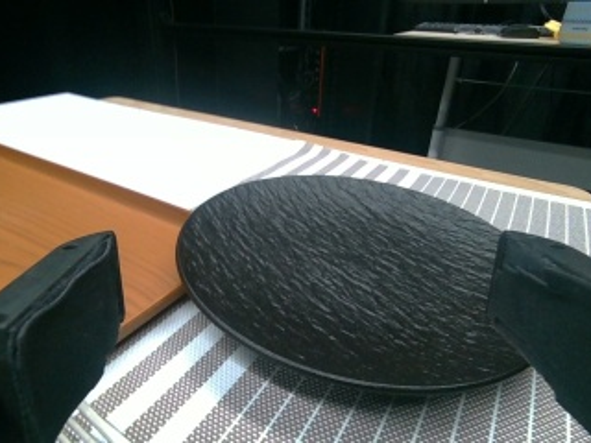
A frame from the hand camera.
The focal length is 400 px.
hey which is further back, the point at (508, 98) or the point at (36, 340) point at (508, 98)
which one is more distant the plate located at (348, 268) or the point at (72, 100) point at (72, 100)
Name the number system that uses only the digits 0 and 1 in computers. Binary
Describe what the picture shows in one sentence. A round black textured plate sits on a grey and white striped mat between two dark gripper fingers, with a brown wood-look board and a white panel to the left.
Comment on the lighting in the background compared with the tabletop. Dark background, brighter tabletop
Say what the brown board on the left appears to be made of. Wood or a wood-look material
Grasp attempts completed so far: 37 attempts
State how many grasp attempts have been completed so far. 37 attempts
What distance is the point at (447, 412) from the camera at (centimeters)? Leave out the unit. 17.4
